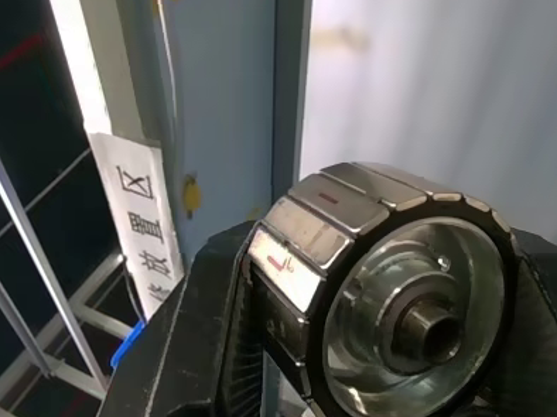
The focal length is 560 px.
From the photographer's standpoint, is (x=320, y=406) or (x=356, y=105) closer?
(x=320, y=406)

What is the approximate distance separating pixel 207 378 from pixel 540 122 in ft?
2.493

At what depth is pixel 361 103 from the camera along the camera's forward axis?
78.8 cm

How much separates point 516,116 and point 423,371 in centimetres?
72.9

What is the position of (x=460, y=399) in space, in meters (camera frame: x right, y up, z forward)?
(0.027, -0.028, 0.082)

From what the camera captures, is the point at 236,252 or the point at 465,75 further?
the point at 465,75

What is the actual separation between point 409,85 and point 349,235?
0.713 m

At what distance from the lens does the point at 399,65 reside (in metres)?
0.728

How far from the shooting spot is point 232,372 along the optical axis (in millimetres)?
65

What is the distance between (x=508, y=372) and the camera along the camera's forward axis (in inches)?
3.09

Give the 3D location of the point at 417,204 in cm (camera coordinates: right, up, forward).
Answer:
(1.8, 0.0, 7.2)

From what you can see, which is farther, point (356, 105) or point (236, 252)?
point (356, 105)

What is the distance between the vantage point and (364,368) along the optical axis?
7.8 cm

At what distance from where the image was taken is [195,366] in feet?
0.208

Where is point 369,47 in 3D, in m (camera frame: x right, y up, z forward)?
(0.120, 0.210, 0.724)

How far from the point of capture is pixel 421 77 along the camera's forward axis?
0.728 metres

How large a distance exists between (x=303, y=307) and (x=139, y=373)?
0.021 meters

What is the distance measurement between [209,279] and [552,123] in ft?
2.462

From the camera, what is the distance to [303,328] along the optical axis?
0.233 feet

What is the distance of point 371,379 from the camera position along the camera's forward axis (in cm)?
7.9

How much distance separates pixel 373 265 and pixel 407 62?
69.4cm
